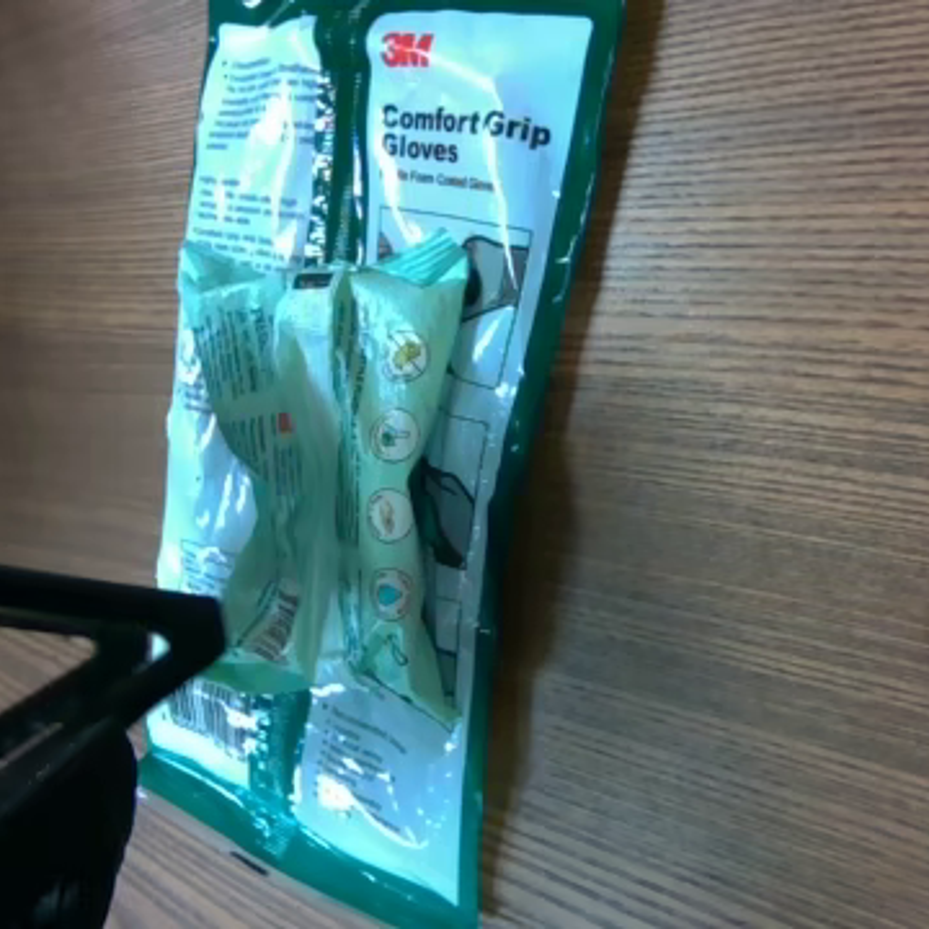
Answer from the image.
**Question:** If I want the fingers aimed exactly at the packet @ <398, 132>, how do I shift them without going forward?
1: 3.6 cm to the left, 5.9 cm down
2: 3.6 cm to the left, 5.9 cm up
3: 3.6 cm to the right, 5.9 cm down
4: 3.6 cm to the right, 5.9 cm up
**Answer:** 2: 3.6 cm to the left, 5.9 cm up

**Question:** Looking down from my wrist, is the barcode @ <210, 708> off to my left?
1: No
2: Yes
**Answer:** 2: Yes

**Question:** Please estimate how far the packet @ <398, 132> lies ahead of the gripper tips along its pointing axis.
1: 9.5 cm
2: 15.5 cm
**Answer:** 2: 15.5 cm

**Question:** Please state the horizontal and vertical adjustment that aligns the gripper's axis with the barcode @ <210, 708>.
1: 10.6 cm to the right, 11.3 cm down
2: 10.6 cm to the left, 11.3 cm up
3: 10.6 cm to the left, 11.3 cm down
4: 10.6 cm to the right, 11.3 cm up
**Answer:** 3: 10.6 cm to the left, 11.3 cm down

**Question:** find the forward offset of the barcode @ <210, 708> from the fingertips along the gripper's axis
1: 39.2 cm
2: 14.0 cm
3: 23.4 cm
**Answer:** 2: 14.0 cm

